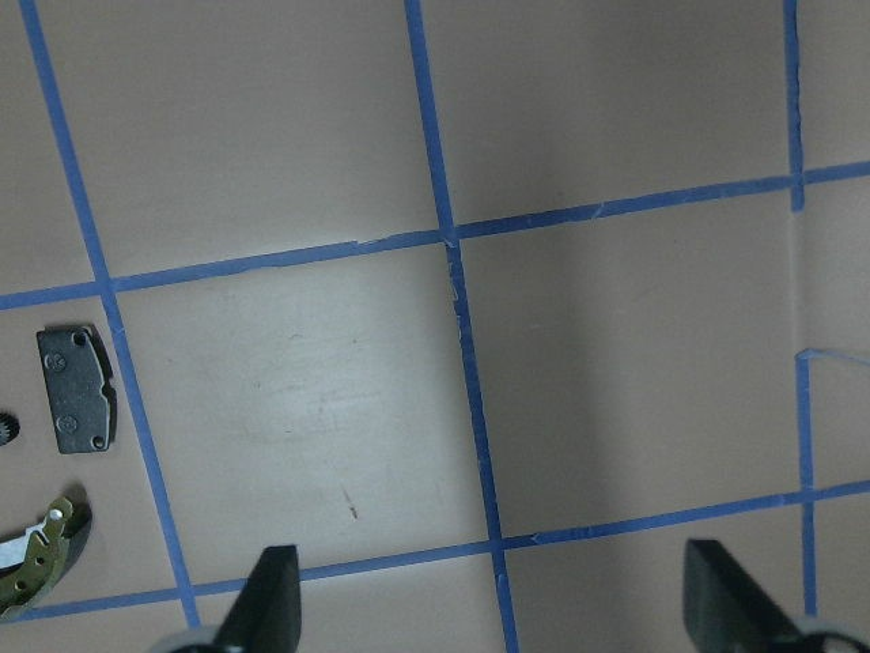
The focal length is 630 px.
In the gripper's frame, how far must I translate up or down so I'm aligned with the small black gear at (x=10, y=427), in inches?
down: 1.8
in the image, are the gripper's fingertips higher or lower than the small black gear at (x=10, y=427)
lower
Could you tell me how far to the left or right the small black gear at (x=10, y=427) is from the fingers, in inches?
left: 12.6
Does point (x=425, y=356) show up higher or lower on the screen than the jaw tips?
higher
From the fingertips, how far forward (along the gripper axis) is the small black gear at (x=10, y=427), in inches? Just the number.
11.1
